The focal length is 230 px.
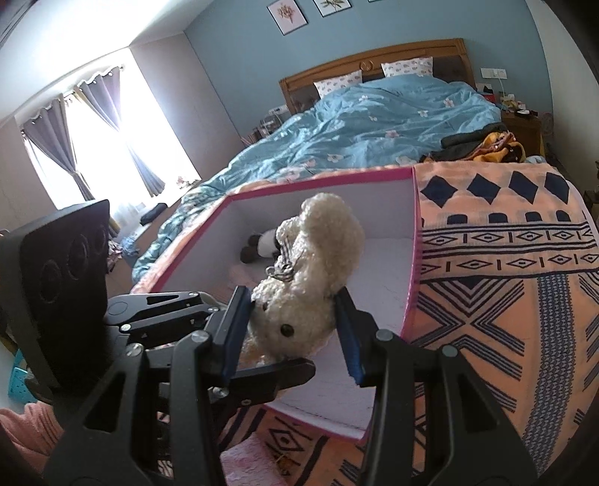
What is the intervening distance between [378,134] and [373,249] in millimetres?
743

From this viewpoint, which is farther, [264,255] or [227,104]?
[227,104]

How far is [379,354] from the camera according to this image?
0.226ft

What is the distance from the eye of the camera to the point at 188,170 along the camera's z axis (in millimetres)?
2382

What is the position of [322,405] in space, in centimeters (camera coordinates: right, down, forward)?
(3.0, 15.8, 17.0)

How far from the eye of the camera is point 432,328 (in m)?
0.179

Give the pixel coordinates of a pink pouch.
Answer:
(250, 463)

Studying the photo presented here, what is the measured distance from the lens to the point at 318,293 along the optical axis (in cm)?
10.5

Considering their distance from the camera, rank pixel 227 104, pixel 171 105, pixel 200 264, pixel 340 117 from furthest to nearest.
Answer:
pixel 227 104 → pixel 171 105 → pixel 340 117 → pixel 200 264

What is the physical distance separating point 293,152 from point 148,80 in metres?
2.089

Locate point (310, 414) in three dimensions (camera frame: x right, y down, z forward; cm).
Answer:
(1.9, 16.8, 16.7)

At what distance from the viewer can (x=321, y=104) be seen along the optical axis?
160.2cm

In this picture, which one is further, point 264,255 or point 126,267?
point 126,267

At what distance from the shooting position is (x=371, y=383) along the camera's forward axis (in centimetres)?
6.4

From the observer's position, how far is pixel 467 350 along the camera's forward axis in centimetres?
14.3

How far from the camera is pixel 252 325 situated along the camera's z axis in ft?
0.367

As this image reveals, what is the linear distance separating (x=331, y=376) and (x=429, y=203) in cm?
26.9

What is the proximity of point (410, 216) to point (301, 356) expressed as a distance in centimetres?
21.1
